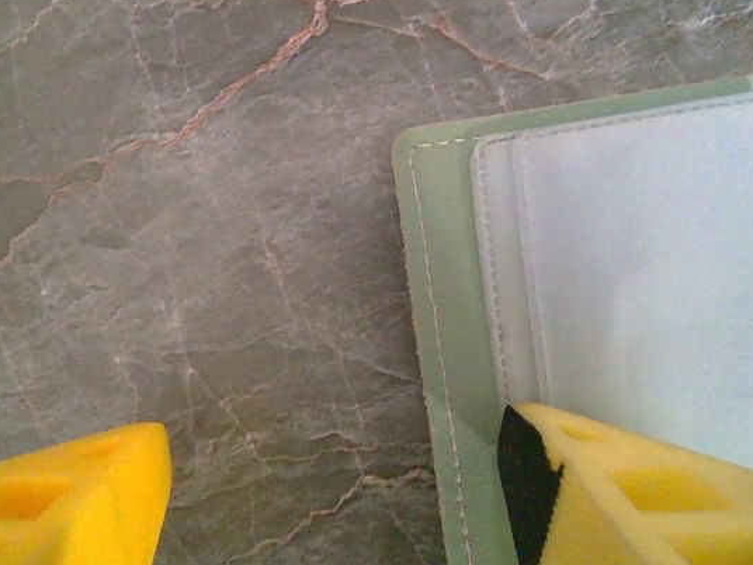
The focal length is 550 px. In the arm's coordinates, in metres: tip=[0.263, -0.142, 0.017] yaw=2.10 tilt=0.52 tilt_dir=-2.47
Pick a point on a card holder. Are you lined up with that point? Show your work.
Card holder: pixel (439, 314)
Where the gripper would land: (337, 420)
Offset right in the picture ~ 0.020 m
Offset up in the picture ~ 0.020 m
Picture right, in the arm's axes = (cos(yaw), sin(yaw)) = (cos(2.10), sin(2.10)) = (-0.505, 0.863)
Picture up, in the arm's axes = (-sin(yaw), cos(yaw)) = (-0.863, -0.505)
Move = offset right * picture right + offset up * picture up = 0.020 * (-0.505, 0.863) + 0.020 * (-0.863, -0.505) = (-0.027, 0.007) m
Goal = tip + move = (0.263, -0.142) + (-0.027, 0.007) = (0.236, -0.135) m
Distance to move = sqrt((-0.027)**2 + 0.007**2) = 0.028 m
Lined up (within 0.02 m)? 0.028 >= 0.02, so no
